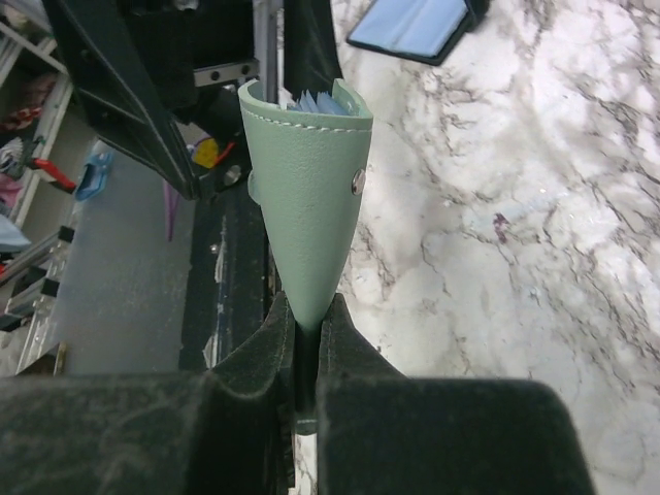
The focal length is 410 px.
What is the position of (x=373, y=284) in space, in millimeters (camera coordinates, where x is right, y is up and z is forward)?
(34, -28, 340)

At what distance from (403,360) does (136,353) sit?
1.199 ft

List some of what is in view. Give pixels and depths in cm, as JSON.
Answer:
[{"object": "holder", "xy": [305, 196], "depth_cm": 9.7}]

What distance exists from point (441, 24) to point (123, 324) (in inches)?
21.07

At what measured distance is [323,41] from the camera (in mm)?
207

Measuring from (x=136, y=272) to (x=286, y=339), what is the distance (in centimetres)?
55.8

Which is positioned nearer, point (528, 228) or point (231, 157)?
point (528, 228)

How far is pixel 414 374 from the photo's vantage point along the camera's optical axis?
288 mm

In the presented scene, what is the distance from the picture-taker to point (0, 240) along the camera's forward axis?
1687 millimetres

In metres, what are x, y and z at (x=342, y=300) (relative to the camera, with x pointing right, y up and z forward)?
(0.003, -0.017, 0.136)

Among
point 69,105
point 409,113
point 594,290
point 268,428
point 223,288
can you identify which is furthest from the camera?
point 69,105

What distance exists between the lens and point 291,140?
9.2 cm

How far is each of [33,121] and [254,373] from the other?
2999mm

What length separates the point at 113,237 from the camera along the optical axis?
0.680m

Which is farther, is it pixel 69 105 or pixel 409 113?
pixel 69 105

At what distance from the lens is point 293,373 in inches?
3.63

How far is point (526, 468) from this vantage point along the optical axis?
2.9 cm

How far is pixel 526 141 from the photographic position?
1.009 feet
